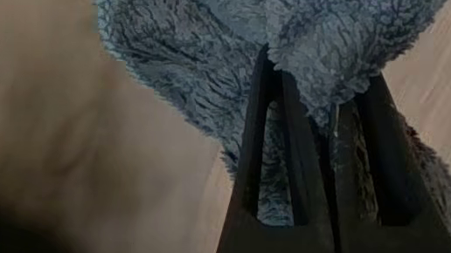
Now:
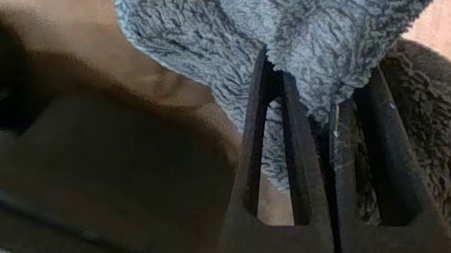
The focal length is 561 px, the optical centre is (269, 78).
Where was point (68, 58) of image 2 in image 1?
out of view
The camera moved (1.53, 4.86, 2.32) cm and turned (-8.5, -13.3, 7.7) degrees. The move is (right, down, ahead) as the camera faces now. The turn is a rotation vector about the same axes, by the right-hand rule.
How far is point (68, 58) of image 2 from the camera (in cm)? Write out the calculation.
In image 1: out of view, so can't triangulate
Depth ≈ 55.5 cm
